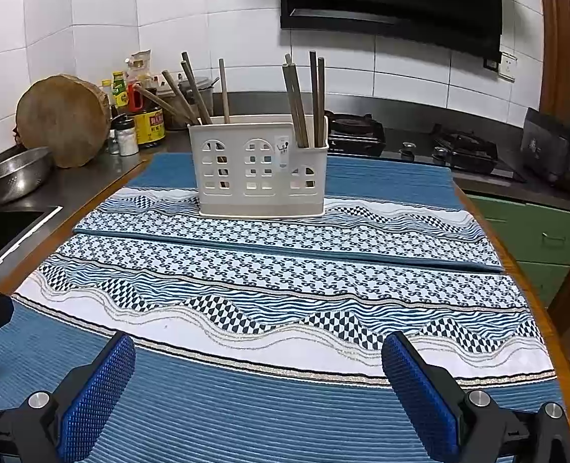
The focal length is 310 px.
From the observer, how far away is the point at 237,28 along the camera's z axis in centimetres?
103.8

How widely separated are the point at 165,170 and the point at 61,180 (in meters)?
0.373

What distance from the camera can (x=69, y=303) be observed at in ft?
0.981

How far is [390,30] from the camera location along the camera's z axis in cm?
94.5

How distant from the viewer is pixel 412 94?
43.73 inches

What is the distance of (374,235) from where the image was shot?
41.8 centimetres

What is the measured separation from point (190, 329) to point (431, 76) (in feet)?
4.185

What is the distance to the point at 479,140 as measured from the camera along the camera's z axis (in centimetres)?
93.4

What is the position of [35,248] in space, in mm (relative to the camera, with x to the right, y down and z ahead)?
(-428, 23, 407)

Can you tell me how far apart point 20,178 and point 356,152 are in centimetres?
93.3

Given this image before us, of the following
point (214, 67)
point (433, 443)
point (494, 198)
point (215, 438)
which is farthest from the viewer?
point (214, 67)

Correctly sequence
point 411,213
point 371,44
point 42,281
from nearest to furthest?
point 42,281, point 411,213, point 371,44

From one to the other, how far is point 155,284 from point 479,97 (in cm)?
138.9

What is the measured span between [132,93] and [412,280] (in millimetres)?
914

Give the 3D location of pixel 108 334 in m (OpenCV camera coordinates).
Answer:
(-0.179, 0.105, 0.268)

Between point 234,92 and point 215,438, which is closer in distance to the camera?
point 215,438

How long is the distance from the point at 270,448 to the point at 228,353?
98mm

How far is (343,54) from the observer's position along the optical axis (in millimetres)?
1066

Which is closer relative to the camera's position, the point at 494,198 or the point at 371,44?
the point at 494,198

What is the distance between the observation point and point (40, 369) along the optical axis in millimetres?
215

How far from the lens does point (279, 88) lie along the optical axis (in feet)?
3.819

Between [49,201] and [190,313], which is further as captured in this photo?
[49,201]

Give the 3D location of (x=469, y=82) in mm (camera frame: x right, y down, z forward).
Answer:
(791, -633, 1033)
